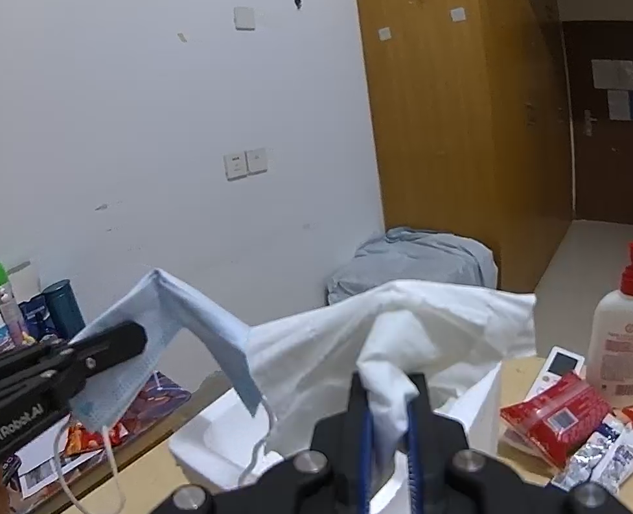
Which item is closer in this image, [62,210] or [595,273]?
[62,210]

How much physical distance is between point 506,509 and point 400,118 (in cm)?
180.8

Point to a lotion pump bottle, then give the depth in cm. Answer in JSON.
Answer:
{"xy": [625, 334], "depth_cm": 31.2}

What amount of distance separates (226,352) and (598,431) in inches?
14.33

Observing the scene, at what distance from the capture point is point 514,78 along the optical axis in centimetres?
162.0

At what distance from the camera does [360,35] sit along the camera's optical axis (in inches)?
65.80

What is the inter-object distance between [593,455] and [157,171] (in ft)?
3.89

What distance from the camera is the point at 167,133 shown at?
1100 millimetres

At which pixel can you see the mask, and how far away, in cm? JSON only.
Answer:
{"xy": [180, 321], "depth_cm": 21.1}

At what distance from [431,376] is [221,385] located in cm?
130.1

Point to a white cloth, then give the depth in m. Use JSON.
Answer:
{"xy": [400, 339], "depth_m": 0.122}

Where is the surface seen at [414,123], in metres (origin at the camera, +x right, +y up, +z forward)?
(0.418, 0.598, 1.656)

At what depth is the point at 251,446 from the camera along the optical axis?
0.27m

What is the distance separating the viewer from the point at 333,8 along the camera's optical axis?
152.3 cm

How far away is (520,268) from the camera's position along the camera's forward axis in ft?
6.14

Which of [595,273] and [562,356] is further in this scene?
[595,273]

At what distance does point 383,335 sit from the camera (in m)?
0.12

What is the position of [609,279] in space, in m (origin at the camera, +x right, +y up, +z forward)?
(1.909, -0.125, 2.088)

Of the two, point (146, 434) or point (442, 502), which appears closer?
point (442, 502)

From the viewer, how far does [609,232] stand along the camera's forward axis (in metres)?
2.89
